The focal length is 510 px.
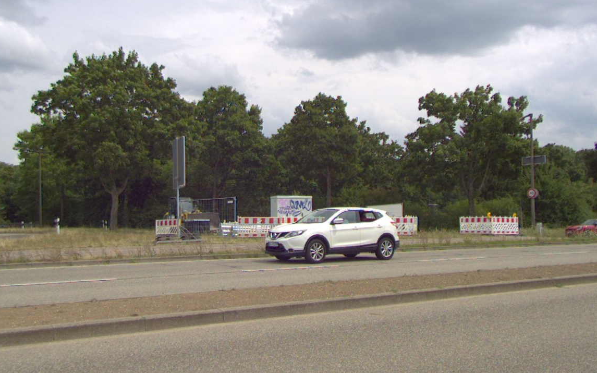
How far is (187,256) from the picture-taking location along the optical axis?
1519 centimetres

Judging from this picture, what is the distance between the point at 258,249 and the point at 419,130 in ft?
97.8

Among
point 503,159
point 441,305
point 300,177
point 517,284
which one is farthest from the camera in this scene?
point 300,177

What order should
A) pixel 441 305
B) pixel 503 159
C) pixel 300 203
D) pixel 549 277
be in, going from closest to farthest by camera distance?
pixel 441 305, pixel 549 277, pixel 300 203, pixel 503 159

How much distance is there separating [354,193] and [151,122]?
19.2 metres

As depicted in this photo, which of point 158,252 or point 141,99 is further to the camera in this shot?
point 141,99

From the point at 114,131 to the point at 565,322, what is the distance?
40.2 metres

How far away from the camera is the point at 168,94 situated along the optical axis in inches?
1613

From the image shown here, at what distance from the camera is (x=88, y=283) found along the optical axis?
898 centimetres

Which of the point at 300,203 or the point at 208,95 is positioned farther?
the point at 208,95

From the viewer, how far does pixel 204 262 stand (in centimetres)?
1299

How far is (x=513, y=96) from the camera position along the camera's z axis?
43266 mm

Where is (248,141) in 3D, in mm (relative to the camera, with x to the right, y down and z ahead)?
(-4862, -4191, 49178)

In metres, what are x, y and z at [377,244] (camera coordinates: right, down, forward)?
(2.33, 1.72, 16.04)

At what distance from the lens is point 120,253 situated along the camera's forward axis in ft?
47.7

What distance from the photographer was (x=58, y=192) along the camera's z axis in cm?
6287

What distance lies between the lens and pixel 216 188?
5142cm

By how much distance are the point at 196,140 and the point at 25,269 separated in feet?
89.2

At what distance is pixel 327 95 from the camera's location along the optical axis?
46.6 m

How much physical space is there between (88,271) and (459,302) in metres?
7.55

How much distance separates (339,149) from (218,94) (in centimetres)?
1280

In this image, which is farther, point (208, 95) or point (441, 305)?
point (208, 95)

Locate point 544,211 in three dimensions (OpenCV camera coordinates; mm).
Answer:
(22414, 2270, 50826)
